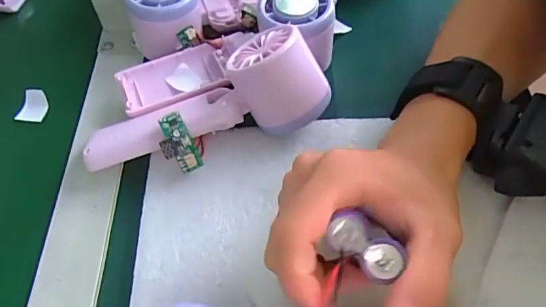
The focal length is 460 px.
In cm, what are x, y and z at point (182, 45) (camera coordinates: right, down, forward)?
(-6.9, -8.3, 35.3)

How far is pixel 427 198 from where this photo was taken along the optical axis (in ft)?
0.665

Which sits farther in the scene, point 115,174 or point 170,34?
point 170,34

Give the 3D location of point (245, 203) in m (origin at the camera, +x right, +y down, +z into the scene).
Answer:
(-0.017, 0.032, 0.293)

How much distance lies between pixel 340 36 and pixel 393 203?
8.74 inches

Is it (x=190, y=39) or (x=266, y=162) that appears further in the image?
(x=190, y=39)

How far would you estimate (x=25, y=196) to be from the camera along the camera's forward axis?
23.30 inches

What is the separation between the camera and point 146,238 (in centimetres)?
28.0

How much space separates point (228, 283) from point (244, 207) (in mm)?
49

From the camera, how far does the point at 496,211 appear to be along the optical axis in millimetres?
277

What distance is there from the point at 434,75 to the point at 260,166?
122 millimetres

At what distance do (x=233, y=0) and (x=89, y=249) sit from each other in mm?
230

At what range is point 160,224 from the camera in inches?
11.20

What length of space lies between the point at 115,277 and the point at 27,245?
0.403 m

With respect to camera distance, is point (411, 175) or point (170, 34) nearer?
point (411, 175)

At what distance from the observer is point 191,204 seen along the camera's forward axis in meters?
0.292

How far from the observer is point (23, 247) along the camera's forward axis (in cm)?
60.3

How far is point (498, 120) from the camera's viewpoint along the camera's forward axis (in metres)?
0.272

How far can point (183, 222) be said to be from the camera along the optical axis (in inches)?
11.24

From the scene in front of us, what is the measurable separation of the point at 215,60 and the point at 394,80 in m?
0.149

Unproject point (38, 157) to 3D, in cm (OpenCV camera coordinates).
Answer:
(-29.6, 0.5, 58.2)

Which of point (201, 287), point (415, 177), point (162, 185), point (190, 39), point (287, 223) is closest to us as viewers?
point (287, 223)

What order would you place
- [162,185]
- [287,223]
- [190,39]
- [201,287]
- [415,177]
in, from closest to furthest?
[287,223]
[415,177]
[201,287]
[162,185]
[190,39]
